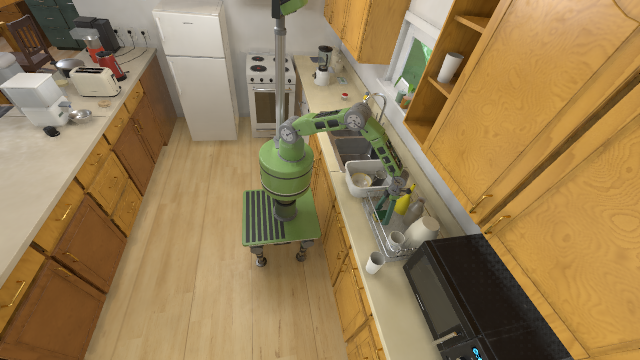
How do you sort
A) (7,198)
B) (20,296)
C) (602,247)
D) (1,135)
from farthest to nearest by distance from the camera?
(1,135) → (7,198) → (20,296) → (602,247)

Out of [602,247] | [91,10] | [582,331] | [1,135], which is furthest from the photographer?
[91,10]

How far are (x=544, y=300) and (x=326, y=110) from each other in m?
1.991

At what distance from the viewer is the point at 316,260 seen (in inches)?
88.58

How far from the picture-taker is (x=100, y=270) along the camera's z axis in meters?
1.712

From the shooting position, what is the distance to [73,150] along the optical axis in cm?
159.5

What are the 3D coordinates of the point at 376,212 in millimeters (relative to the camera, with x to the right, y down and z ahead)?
(344, 198, 1487)

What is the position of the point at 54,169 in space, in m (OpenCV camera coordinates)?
(-1.602, -0.063, 1.473)

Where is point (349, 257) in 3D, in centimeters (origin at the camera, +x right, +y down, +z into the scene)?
(18.8, 49.3, 155.1)

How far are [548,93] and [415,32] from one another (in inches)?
55.20

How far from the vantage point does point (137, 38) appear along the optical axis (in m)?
2.744

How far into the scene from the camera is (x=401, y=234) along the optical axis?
4.352 ft

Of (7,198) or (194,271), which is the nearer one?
(7,198)

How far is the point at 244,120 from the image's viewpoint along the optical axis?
363.3 cm

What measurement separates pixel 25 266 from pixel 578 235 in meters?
2.201

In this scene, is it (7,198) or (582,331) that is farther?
(7,198)

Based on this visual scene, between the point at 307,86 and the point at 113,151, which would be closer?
the point at 113,151

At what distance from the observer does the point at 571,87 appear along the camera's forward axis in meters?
0.626

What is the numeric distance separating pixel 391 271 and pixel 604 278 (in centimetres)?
79.6

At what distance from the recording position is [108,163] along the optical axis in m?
1.872

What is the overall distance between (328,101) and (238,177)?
1.341 meters

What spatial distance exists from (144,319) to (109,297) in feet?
1.139

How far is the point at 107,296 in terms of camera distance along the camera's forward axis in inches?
72.92
